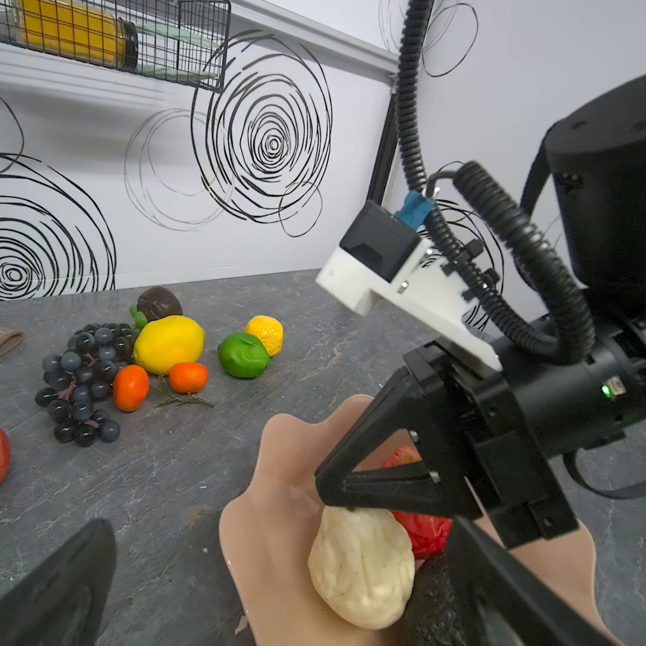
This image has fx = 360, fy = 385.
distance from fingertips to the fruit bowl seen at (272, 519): 186 mm
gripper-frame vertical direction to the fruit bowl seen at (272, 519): down
